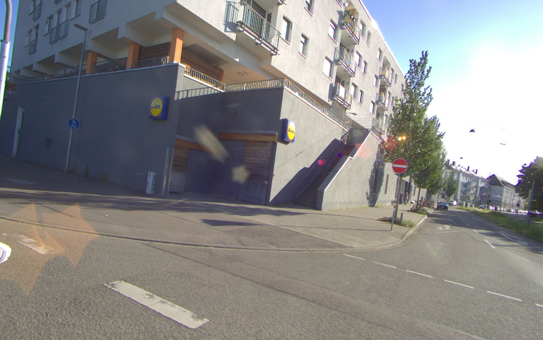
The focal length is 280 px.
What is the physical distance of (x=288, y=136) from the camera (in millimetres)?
13485

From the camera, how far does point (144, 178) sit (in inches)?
506

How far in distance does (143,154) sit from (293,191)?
25.1ft

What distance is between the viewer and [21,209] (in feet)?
22.5

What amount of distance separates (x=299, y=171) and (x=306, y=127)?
8.02ft

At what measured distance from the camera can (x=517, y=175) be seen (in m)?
59.6

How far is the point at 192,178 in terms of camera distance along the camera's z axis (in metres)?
14.5

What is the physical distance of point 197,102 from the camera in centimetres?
1425

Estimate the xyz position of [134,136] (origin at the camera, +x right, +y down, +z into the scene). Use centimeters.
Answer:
(-664, -190, 1343)

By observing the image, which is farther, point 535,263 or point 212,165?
point 212,165

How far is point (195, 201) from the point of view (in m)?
11.7

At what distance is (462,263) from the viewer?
754 centimetres

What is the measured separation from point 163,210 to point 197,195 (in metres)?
5.05

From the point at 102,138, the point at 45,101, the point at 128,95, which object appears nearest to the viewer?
the point at 128,95

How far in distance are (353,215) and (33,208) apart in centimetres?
1289

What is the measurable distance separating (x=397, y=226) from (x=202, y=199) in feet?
30.2

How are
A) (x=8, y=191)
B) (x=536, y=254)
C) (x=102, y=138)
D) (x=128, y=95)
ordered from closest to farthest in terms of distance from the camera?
1. (x=8, y=191)
2. (x=536, y=254)
3. (x=128, y=95)
4. (x=102, y=138)

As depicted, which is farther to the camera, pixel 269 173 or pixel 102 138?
pixel 102 138

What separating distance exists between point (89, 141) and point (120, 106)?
323cm

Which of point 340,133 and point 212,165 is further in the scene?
point 340,133

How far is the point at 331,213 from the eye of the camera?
13.9m

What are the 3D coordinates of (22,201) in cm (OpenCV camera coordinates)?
(-699, 64, 780)

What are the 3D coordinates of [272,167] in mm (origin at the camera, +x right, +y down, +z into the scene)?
(-27, -489, 13356)
